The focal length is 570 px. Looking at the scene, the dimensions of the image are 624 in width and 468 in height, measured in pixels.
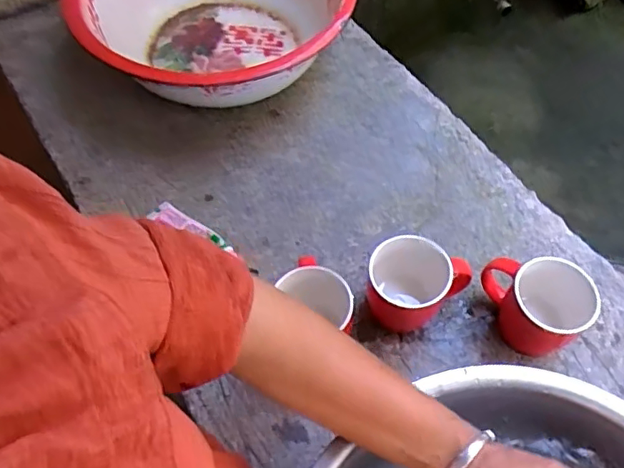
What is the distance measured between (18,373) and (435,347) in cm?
45.8

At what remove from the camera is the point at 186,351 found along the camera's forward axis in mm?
349

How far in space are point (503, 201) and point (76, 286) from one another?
0.563 m

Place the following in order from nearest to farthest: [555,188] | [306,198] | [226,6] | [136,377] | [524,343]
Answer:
[136,377] → [524,343] → [306,198] → [226,6] → [555,188]

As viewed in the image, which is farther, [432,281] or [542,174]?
[542,174]

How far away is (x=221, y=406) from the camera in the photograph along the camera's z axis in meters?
0.572

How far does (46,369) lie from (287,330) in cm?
19.2

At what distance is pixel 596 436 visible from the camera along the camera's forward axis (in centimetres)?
46.1

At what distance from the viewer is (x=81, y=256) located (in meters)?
0.274

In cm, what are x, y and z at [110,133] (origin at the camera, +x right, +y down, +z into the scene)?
(-27.0, -13.4, 78.8)

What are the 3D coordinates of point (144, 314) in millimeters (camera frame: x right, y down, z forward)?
(-89, 43, 306)

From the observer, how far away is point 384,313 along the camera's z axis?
60.9 cm

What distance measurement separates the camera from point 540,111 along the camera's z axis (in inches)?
71.50

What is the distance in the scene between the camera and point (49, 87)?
32.09 inches

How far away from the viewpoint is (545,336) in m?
0.550

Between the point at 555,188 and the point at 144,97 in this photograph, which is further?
the point at 555,188

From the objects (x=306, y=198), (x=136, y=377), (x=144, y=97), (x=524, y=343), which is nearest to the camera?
(x=136, y=377)

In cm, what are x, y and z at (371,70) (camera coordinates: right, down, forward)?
(8.6, -23.5, 83.3)

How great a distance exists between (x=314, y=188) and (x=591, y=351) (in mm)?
364

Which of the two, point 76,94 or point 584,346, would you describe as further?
point 76,94

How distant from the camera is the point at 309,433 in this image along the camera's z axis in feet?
1.775

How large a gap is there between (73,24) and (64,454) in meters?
0.573

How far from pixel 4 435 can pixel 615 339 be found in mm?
588
